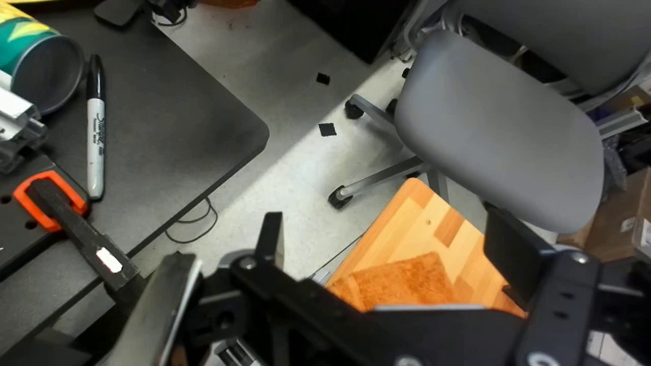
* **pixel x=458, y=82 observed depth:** 31.0 inches
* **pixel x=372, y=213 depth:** 44.1 inches
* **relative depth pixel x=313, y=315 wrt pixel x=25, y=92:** -6.7 inches
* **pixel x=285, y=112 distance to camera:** 45.9 inches
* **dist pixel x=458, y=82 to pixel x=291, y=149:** 20.3 inches
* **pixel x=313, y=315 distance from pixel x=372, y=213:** 41.2 inches
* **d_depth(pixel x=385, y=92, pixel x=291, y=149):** 9.1 inches
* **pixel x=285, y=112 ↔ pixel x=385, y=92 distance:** 15.8 inches
